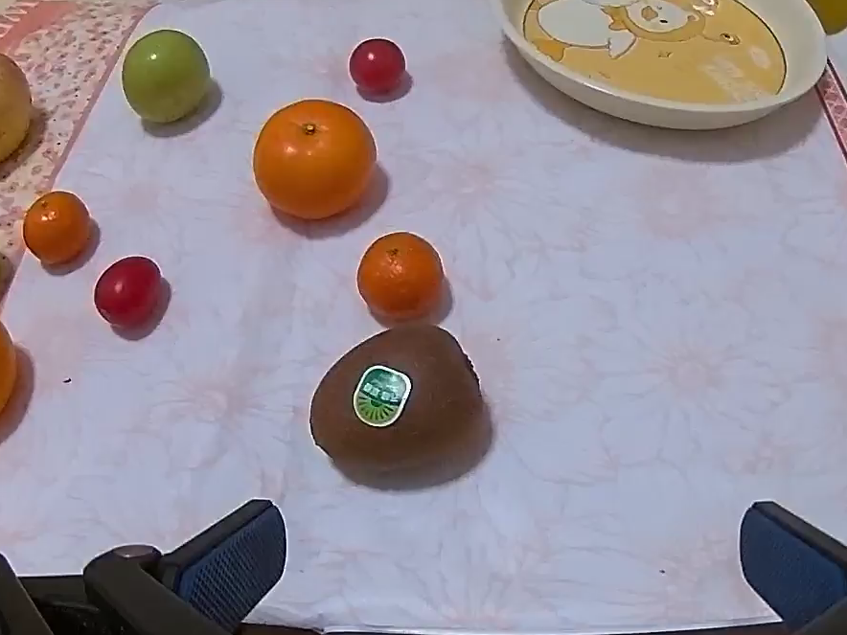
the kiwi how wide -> 6.3 cm
